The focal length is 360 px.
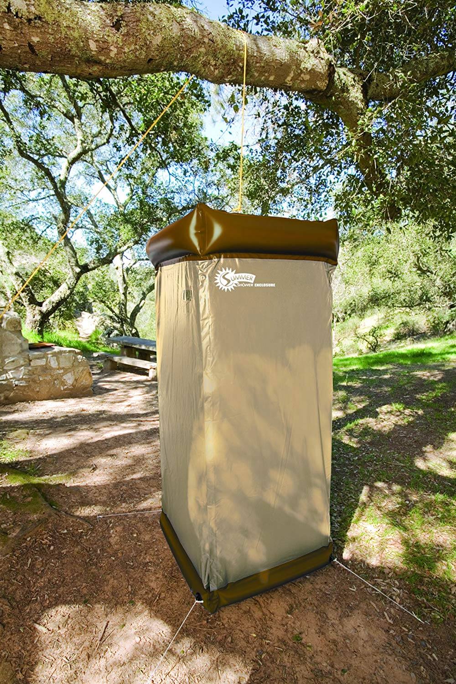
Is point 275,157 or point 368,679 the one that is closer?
point 368,679

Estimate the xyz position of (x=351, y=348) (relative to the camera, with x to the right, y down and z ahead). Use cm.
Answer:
(644, 32, 1867)

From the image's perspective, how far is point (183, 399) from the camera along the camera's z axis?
2090 millimetres

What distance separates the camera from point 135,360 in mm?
8562

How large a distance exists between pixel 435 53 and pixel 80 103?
10552mm

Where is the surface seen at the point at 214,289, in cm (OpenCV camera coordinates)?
(-7, -26, 175)

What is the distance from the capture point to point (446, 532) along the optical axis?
266 cm

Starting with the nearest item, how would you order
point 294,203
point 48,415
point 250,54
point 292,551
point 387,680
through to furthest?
point 387,680 < point 292,551 < point 250,54 < point 48,415 < point 294,203

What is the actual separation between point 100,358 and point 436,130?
32.1ft

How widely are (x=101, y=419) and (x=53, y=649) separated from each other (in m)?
3.59

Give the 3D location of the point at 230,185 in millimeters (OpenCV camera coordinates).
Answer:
(42, -3160, 7262)

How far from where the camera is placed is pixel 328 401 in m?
2.24

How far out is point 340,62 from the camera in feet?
14.3

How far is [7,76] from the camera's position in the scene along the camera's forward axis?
4.62 m

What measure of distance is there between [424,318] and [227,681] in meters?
19.8

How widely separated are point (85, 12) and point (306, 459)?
3204mm

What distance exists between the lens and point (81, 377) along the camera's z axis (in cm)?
647

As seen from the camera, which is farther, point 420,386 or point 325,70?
point 420,386

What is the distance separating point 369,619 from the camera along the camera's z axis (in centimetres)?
200

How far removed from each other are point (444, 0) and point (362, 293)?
14507mm

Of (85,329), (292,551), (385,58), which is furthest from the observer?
(85,329)

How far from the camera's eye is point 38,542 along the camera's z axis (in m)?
2.44

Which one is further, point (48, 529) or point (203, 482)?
point (48, 529)
